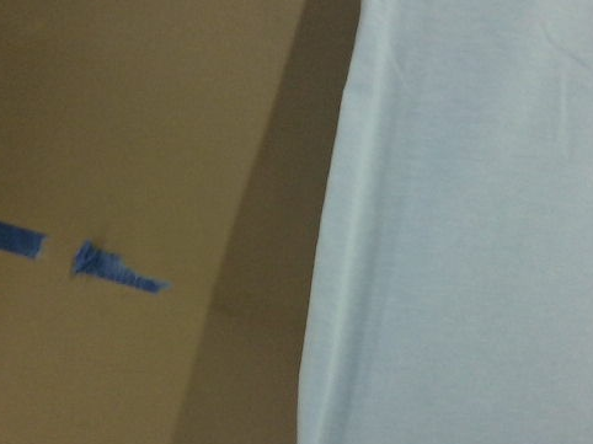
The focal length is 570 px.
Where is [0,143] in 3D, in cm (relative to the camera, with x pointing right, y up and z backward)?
(-10.9, 2.9, -20.5)

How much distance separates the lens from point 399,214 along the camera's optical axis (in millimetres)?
214

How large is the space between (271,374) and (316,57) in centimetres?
11.9

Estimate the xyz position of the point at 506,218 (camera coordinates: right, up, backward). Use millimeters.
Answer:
(77, 1, -216)

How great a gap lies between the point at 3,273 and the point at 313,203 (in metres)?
0.118

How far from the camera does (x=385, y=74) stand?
212 mm

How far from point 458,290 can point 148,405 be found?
0.122m

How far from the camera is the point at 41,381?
0.209 meters

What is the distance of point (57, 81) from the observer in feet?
0.675

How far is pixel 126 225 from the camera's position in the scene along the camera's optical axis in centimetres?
20.9

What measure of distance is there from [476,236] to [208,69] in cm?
11.7

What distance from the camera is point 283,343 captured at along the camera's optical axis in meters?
0.213

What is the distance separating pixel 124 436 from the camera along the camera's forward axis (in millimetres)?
211

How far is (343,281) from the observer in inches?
8.37

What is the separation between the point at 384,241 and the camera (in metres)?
0.214

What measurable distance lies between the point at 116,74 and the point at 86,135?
0.083 feet

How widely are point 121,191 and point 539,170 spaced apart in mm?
154

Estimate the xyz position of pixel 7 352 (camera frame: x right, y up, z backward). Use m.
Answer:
(-0.107, -0.048, -0.208)
